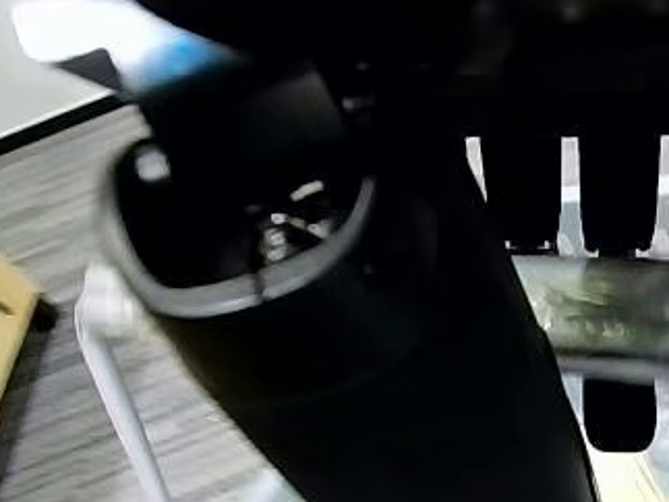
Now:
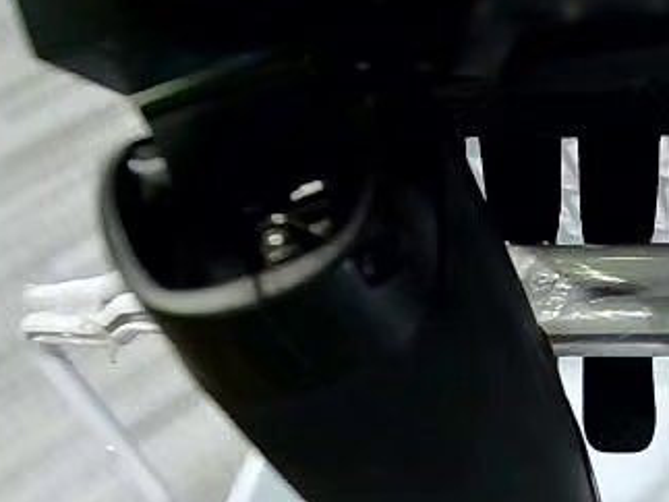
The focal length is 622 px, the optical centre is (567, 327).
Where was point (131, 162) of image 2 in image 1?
on the gripper
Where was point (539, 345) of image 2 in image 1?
on the gripper
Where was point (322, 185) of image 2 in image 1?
on the gripper
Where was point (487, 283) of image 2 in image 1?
on the gripper
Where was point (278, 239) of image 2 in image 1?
on the gripper
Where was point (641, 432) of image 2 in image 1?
on the gripper
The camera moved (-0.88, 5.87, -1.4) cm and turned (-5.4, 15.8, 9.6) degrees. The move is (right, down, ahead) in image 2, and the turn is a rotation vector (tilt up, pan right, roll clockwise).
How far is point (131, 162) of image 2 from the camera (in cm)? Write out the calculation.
Same point in image 1: it moves with the camera, so can't triangulate
Estimated depth ~ 5.5 cm
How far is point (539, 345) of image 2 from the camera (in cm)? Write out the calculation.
Same point in image 1: it moves with the camera, so can't triangulate
Estimated depth ~ 7.0 cm
